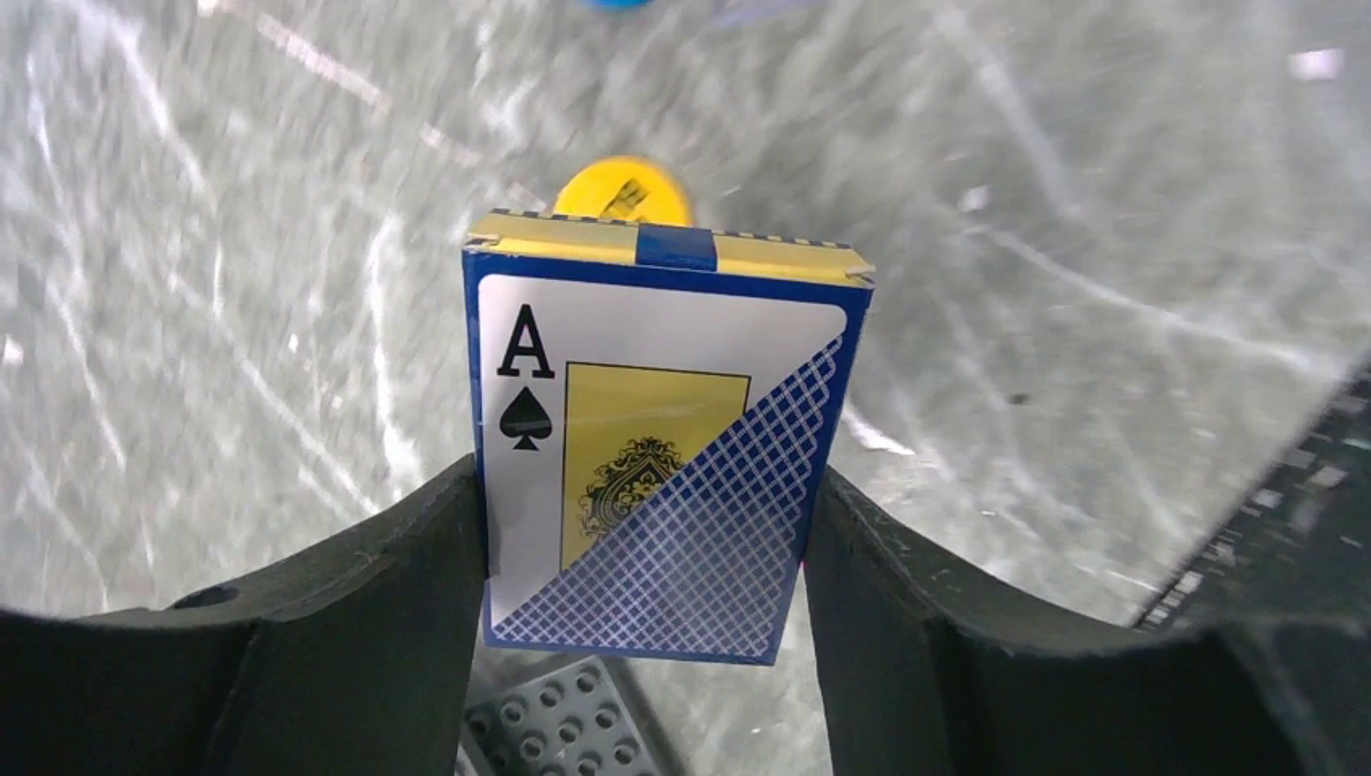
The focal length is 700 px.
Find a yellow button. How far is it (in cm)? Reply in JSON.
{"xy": [621, 189], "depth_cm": 24.8}
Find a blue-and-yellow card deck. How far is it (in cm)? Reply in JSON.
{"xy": [663, 335], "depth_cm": 11.1}
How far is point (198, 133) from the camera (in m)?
0.273
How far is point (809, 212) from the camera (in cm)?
24.4
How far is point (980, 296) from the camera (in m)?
0.239
